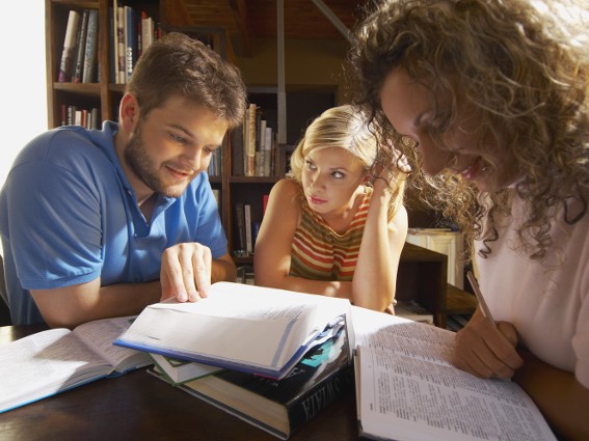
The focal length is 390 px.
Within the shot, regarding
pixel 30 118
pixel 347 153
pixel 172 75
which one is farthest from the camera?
pixel 30 118

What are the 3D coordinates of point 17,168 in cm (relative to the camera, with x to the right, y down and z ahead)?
(-63, -12, 89)

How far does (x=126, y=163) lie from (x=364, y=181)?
737 millimetres

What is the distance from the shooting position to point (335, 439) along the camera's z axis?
1.45ft

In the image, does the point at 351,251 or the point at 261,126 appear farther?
the point at 261,126

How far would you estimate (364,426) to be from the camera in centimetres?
42

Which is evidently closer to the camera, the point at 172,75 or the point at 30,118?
the point at 172,75

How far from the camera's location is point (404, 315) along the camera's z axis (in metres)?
1.63

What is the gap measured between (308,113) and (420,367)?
3.50 meters

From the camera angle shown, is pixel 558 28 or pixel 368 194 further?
pixel 368 194

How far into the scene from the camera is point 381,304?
122 centimetres

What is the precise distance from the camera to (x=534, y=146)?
53cm

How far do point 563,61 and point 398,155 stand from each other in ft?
1.78

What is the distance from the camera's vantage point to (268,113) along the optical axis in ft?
7.70

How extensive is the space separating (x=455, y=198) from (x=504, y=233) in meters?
0.18

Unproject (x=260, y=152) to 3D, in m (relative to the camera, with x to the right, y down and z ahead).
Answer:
(-0.18, -0.36, 2.07)

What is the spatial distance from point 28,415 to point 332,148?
97cm

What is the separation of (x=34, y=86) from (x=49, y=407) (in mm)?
2064

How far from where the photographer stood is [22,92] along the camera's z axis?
6.42ft

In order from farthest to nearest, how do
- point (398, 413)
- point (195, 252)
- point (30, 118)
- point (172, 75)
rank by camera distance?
point (30, 118)
point (172, 75)
point (195, 252)
point (398, 413)

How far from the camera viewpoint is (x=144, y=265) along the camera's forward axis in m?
1.07

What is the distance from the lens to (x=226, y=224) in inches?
79.9

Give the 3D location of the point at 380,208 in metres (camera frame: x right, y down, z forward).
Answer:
(0.28, -0.04, 1.26)
